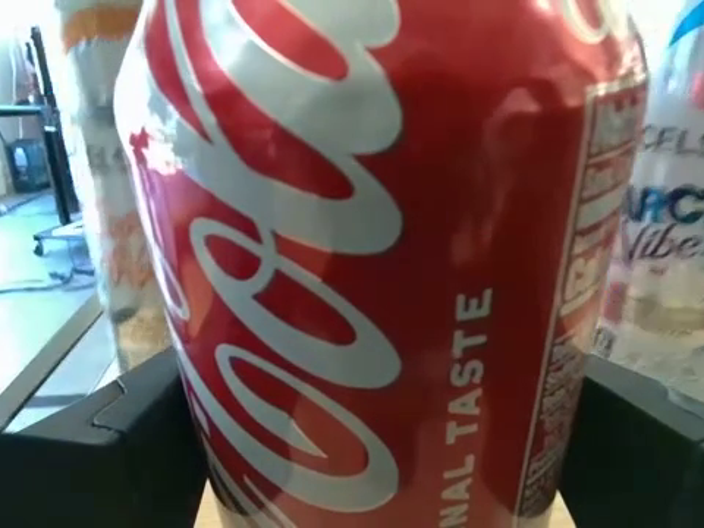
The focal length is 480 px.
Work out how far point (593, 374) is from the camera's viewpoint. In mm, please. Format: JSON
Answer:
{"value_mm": 83}
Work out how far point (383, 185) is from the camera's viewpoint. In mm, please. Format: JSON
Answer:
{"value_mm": 41}
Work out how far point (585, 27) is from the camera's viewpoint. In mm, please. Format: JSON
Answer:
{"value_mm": 45}
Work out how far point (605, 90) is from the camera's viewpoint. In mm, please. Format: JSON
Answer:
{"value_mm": 44}
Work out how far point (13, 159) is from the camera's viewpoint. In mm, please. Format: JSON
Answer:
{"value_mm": 4324}
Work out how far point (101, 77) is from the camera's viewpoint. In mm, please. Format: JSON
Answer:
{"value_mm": 135}
